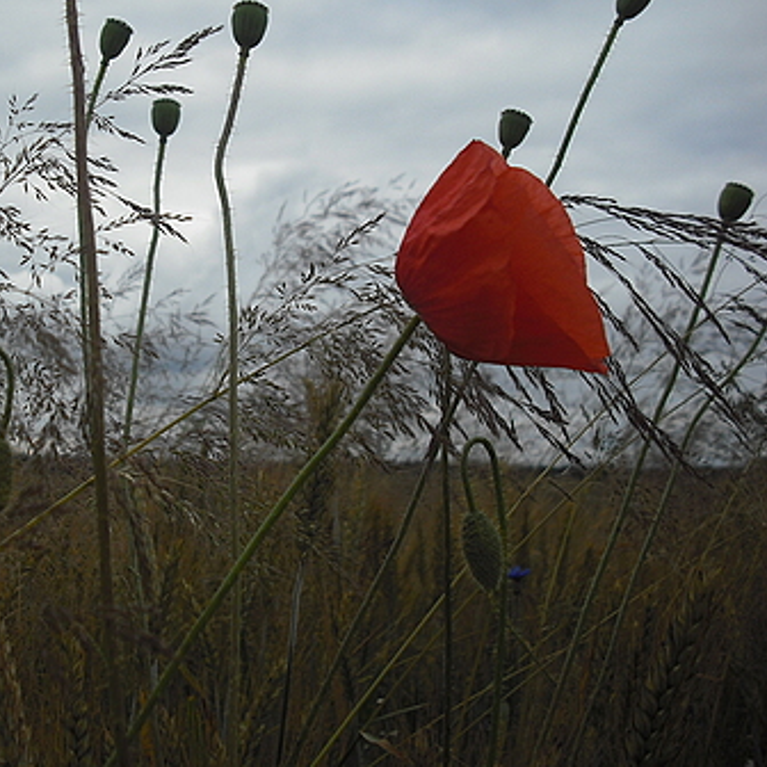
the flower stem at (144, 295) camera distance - 51.0 cm
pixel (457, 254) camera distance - 34.3 cm
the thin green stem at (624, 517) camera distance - 53.2 cm
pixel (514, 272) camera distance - 33.9 cm
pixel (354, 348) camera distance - 47.8 cm
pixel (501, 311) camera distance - 33.4 cm
